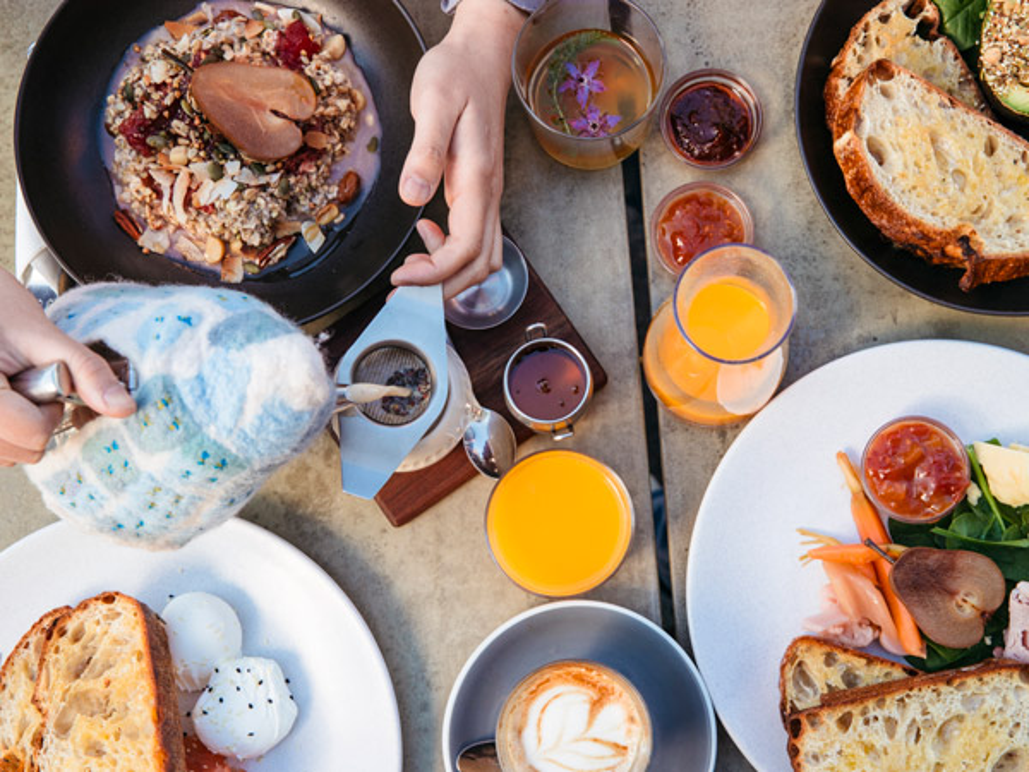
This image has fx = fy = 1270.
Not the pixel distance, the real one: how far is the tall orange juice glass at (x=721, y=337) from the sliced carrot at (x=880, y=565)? About 16.7 cm
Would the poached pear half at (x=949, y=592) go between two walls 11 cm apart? Yes
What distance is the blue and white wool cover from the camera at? About 55.9 cm
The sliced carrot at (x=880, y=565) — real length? About 13.0 cm
